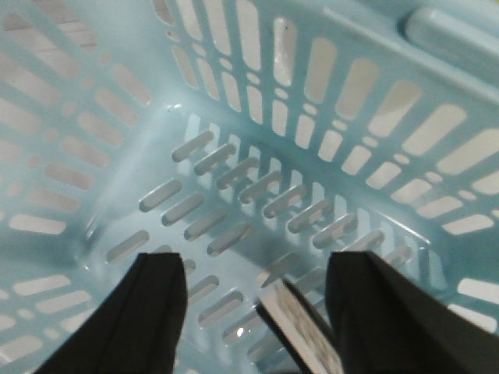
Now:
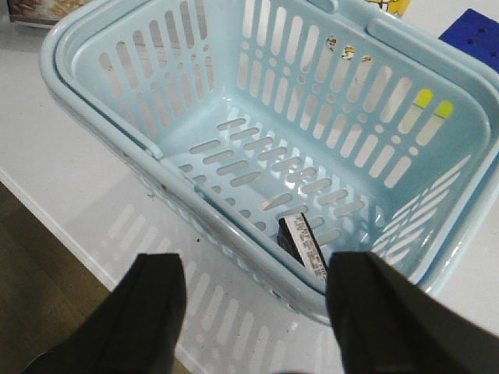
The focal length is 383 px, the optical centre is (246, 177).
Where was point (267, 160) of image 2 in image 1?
[254, 201]
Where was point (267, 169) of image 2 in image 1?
[257, 216]
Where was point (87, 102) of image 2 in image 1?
out of view
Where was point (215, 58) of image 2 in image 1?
[133, 65]
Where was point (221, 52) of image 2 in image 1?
[138, 54]
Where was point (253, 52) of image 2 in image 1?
[190, 48]
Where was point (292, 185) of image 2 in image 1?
[298, 236]
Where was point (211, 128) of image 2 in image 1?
[165, 161]
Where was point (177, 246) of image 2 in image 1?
hidden
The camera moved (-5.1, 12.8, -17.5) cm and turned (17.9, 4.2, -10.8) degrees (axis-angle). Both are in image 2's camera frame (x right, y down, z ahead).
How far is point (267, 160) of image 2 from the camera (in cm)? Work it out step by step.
Same point in image 1: (254, 201)
Lens distortion: small
Without the rotation = (254, 201) rotated by (-17.9, -4.2, 10.8) degrees = (209, 326)
Shift in y = 326 - 160 = 166 px
Pixels from centre = 326 - 177 = 149 px
Depth = (focal length · move down - pixels from centre · move ahead) / shift = (383 · 12.8 - 149 · (-17.5)) / 166 = (4902.4 - (-2607.5)) / 166 = 7509.9 / 166 = 45.2 cm
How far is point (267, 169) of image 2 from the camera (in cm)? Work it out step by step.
Same point in image 1: (257, 216)
Lens distortion: small
Without the rotation = (257, 216) rotated by (-17.9, -4.2, 10.8) degrees = (208, 343)
Shift in y = 343 - 169 = 174 px
Pixels from centre = 343 - 177 = 166 px
Depth = (focal length · move down - pixels from centre · move ahead) / shift = (383 · 12.8 - 166 · (-17.5)) / 174 = (4902.4 - (-2905)) / 174 = 7807.4 / 174 = 44.9 cm
